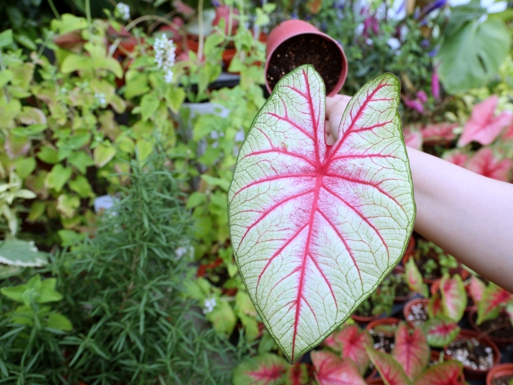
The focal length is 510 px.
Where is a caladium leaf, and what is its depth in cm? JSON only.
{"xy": [320, 205], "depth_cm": 40.7}
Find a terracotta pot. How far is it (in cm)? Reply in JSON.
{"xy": [295, 31], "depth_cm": 59.9}
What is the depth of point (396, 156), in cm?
38.3
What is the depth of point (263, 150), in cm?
40.6
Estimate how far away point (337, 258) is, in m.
0.388
